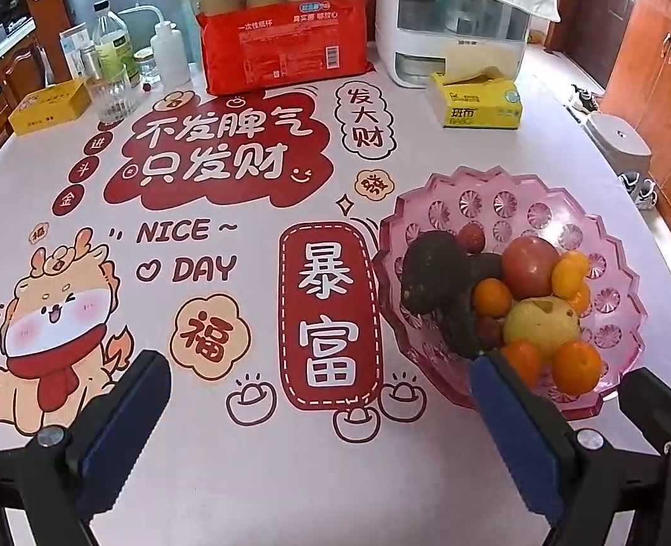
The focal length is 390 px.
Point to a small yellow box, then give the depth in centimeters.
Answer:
(49, 106), 56.1 centimeters

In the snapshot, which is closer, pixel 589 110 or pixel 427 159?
pixel 427 159

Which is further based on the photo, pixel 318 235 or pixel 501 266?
pixel 318 235

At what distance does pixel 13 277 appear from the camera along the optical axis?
1.270 feet

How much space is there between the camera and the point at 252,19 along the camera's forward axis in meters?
0.50

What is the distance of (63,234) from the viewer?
430 millimetres

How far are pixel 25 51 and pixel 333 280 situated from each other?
197.7 centimetres

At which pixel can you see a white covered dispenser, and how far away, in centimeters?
(458,8), 49.1 centimeters

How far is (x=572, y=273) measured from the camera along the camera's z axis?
314mm

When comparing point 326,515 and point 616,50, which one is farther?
point 616,50

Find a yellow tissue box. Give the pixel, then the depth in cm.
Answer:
(477, 106), 51.3 cm

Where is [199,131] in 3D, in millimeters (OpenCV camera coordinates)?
(-207, -215, 544)

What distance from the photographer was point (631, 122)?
1539 millimetres

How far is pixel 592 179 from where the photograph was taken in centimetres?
49.5

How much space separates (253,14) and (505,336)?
21.92 inches

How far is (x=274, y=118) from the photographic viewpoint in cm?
55.9

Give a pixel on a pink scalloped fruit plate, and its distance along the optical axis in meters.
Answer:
(611, 249), 0.340 meters

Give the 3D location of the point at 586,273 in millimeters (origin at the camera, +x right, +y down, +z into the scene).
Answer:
(255, 4, 338)

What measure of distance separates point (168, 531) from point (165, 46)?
0.72 m

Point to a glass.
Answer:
[115, 100]

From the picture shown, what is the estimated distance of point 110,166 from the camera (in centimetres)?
50.6

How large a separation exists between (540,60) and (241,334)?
10.079 feet
